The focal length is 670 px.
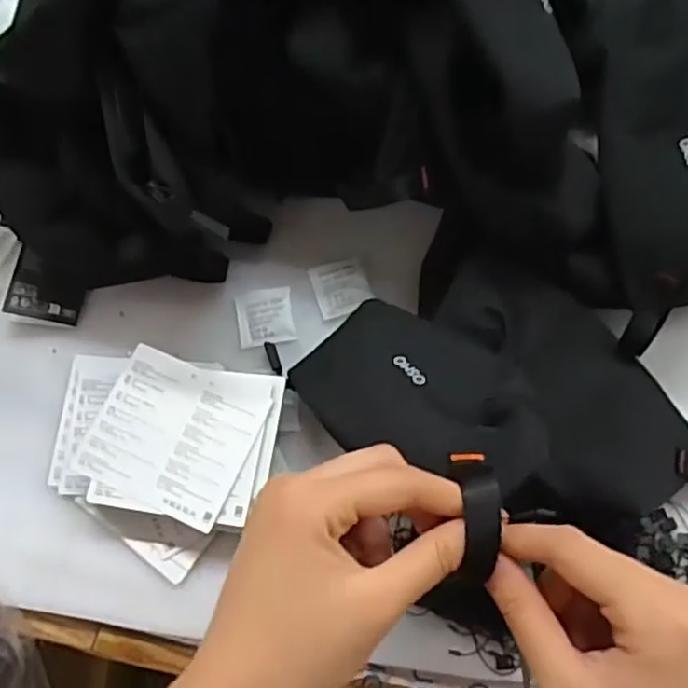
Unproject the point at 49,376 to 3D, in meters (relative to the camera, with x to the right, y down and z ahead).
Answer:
(-0.207, 0.023, 0.469)

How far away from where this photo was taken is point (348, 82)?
1.297ft

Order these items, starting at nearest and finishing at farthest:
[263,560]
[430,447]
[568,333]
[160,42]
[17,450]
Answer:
[263,560], [430,447], [160,42], [568,333], [17,450]

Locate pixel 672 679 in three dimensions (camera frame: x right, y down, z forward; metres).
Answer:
(0.108, 0.110, 0.218)

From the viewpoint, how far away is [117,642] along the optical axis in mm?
417

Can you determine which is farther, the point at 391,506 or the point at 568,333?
the point at 568,333

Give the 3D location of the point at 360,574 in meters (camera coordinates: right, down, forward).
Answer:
(0.006, 0.083, 0.239)

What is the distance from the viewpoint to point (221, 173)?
0.401m

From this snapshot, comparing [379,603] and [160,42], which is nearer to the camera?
[379,603]

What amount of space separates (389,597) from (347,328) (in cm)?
20.7

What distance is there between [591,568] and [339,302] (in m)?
0.277

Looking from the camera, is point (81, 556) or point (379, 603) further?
point (81, 556)

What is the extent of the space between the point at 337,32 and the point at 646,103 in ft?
0.693

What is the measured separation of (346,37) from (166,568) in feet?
1.116

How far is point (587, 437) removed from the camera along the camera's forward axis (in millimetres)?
394

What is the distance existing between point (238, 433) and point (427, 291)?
15.9 cm

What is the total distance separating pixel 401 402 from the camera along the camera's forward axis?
13.52 inches

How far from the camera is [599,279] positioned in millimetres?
420

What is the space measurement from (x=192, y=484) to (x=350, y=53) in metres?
0.276

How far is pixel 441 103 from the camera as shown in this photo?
1.282ft

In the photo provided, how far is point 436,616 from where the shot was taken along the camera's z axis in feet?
1.288

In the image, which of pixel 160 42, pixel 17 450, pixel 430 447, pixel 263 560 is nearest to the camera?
pixel 263 560

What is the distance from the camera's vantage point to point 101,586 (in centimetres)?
41.9
